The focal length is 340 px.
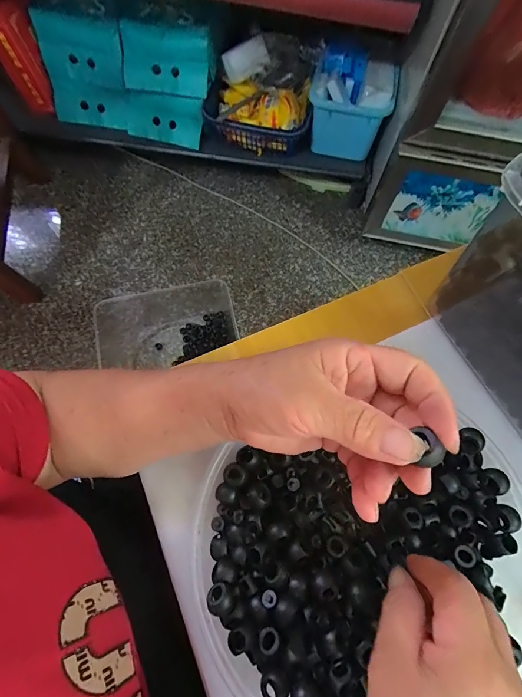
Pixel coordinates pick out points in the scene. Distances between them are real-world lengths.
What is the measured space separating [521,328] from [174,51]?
109.6cm

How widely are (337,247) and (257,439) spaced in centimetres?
95.1

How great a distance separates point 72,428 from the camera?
249 mm

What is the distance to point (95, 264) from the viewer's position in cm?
100.8

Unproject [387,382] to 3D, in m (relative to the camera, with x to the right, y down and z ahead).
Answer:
(0.063, 0.017, 0.172)

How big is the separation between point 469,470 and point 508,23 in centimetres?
82.5

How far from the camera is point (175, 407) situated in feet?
0.682

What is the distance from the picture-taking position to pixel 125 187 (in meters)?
1.133

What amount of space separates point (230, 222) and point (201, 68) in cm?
38.8

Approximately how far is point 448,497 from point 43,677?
0.844ft

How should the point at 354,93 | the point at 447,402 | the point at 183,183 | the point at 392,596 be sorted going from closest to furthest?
the point at 447,402, the point at 392,596, the point at 354,93, the point at 183,183

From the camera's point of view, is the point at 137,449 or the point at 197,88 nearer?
the point at 137,449

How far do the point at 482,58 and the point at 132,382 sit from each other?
2.934 feet

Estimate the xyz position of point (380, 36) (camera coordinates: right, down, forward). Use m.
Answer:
(0.318, -0.830, 0.917)

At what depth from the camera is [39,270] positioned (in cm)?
102.2

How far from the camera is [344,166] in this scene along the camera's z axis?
1.010 m

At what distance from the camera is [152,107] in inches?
38.11

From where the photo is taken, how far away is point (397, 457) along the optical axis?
0.148 meters

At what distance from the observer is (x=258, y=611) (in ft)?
0.732

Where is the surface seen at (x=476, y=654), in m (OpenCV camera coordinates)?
(0.096, 0.136, 0.153)

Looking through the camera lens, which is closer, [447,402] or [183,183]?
[447,402]

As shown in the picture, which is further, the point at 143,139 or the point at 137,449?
the point at 143,139

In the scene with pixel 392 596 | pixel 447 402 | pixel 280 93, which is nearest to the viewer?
pixel 447 402
